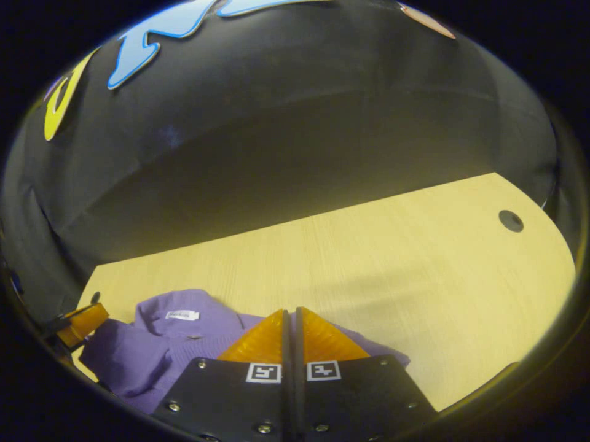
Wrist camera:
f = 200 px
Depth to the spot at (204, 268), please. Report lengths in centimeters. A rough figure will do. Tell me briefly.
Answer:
The depth of the spot at (204, 268) is 27cm.
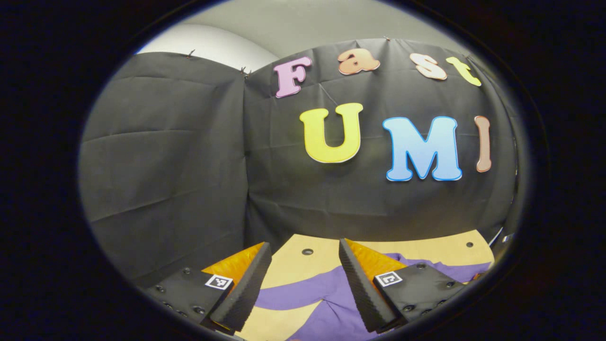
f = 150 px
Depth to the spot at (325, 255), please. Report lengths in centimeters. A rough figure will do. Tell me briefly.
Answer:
The depth of the spot at (325, 255) is 65cm.
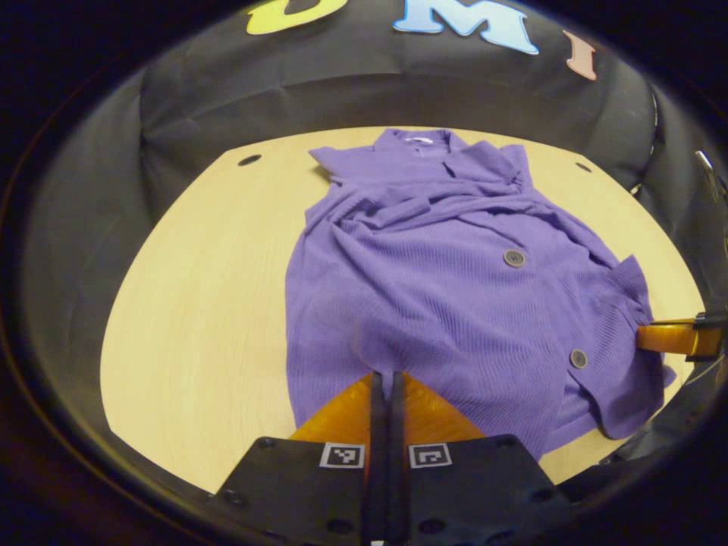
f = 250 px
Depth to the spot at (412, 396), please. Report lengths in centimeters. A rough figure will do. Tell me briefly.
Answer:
The depth of the spot at (412, 396) is 11cm.
